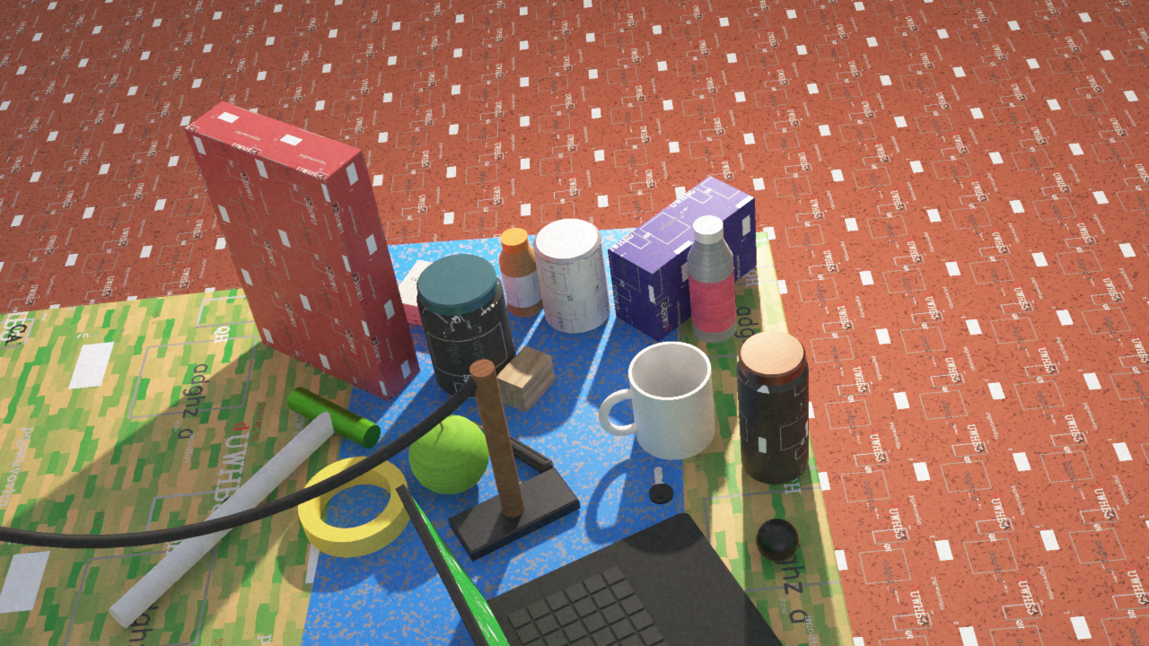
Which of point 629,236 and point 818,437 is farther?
point 818,437

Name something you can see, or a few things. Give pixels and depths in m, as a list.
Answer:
- ball (776,540): 1.270 m
- box (307,246): 1.400 m

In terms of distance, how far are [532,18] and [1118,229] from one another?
4.917 feet

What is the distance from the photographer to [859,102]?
9.953ft

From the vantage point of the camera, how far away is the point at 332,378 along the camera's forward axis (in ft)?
5.069

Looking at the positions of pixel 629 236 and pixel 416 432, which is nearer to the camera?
pixel 416 432

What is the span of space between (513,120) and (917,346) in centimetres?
110.7

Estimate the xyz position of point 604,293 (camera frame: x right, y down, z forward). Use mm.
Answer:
(33, -32, 1534)

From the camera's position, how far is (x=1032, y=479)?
2.230m

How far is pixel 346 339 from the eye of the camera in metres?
1.473

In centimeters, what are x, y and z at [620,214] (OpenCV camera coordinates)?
(9.4, -21.9, 284.3)

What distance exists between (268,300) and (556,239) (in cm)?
32.0

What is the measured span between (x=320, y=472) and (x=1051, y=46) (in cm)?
227.7

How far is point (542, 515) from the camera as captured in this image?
53.07 inches

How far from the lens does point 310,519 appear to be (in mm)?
1366

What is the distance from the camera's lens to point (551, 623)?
125.8 centimetres

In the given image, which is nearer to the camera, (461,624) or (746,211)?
(461,624)

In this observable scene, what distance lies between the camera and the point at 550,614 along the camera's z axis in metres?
1.266
